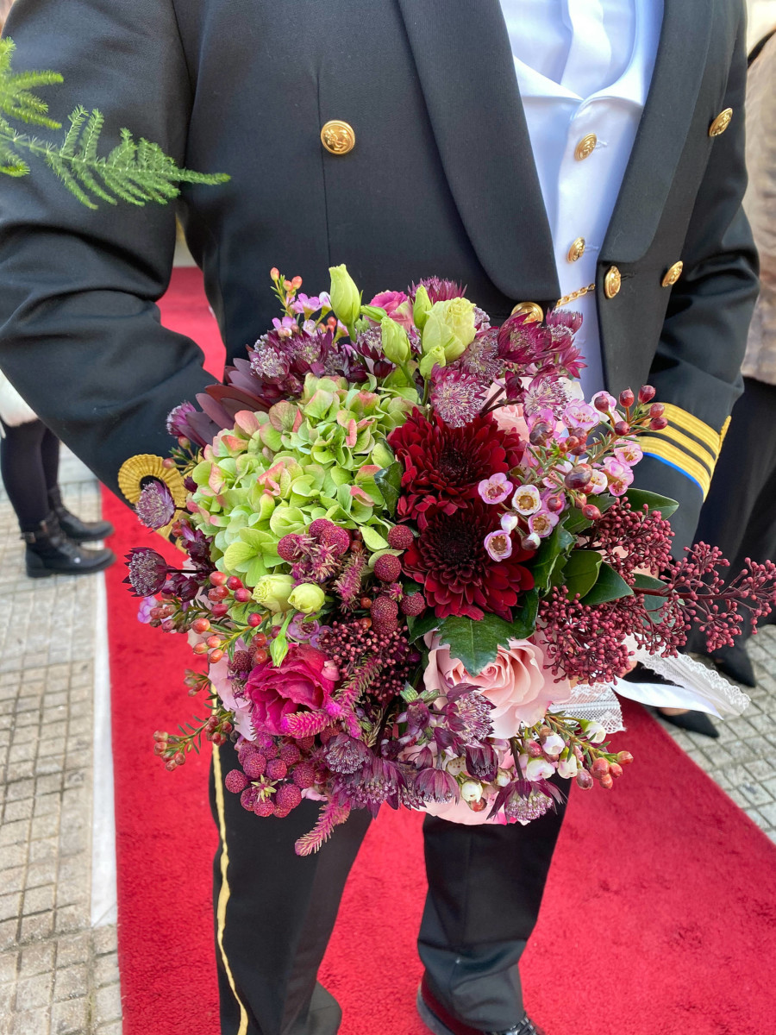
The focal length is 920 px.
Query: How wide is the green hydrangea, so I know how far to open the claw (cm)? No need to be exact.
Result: I'd say 12 centimetres.
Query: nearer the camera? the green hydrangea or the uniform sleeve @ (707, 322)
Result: The nearer one is the green hydrangea.
